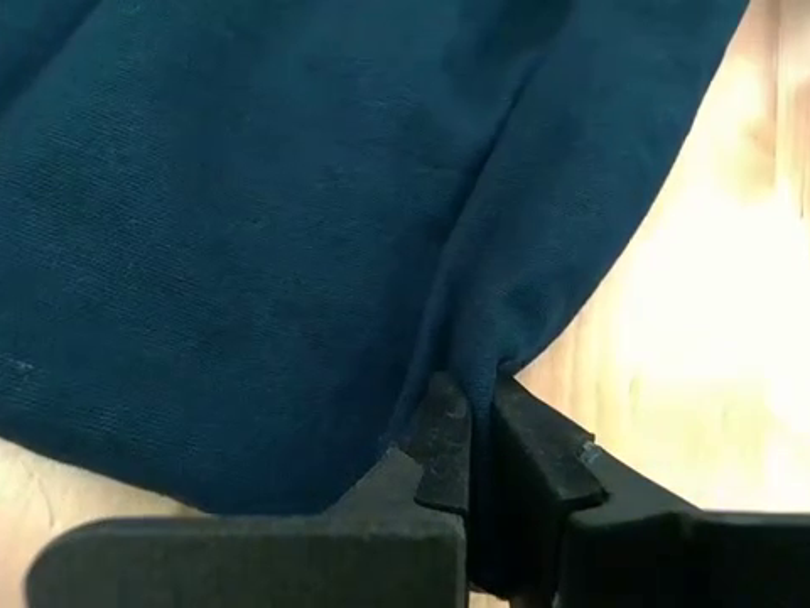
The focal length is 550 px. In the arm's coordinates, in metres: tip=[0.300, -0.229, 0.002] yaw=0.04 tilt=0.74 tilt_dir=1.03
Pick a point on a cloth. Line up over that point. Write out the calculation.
Cloth: at (262, 220)
Going straight down, the gripper lands at: (454, 409)
Error right in the image ≈ -0.042 m
Error up in the image ≈ 0.036 m
Image right, in the arm's axes = (cos(yaw), sin(yaw)) = (cos(0.04), sin(0.04)) = (0.999, 0.040)
Image up, in the arm's axes = (-sin(yaw), cos(yaw)) = (-0.040, 0.999)
Move = error right × image right + error up × image up = -0.042 × (0.999, 0.040) + 0.036 × (-0.040, 0.999) = (-0.043, 0.034) m
Goal = tip + move = (0.300, -0.229) + (-0.043, 0.034) = (0.257, -0.195) m
Length of the move = √((-0.043)² + 0.034²) = 0.055 m
Lined up before moving (within 0.02 m)? 0.055 ≥ 0.02, so no
